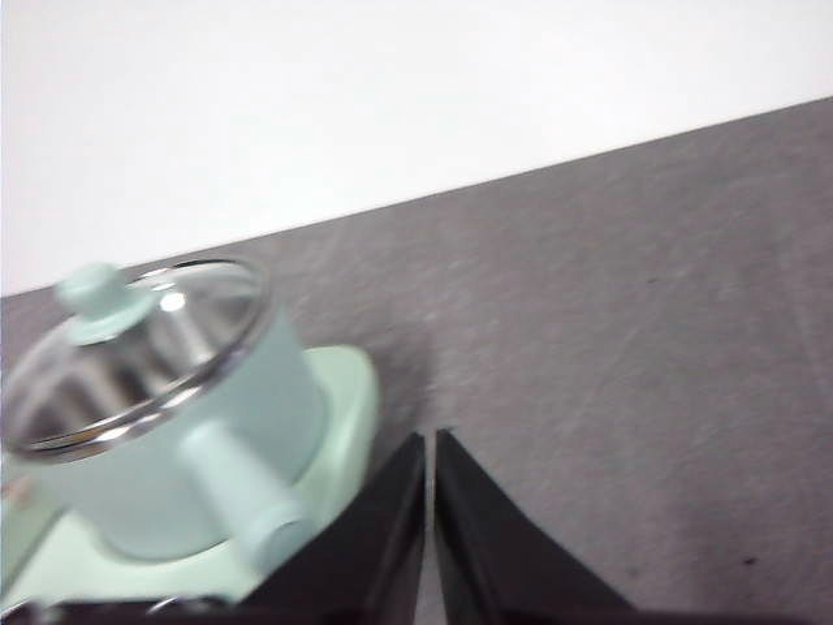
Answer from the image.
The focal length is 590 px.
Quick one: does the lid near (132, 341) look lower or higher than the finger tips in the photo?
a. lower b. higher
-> b. higher
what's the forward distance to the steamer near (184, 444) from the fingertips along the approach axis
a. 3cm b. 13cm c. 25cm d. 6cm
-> b. 13cm
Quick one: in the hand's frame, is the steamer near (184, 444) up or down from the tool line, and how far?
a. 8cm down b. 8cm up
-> a. 8cm down
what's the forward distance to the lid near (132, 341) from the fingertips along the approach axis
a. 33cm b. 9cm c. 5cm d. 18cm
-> d. 18cm
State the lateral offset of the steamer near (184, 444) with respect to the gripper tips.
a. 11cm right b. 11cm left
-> b. 11cm left
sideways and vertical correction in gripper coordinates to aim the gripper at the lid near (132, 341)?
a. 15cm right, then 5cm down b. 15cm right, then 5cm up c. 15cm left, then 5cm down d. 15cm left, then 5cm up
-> c. 15cm left, then 5cm down
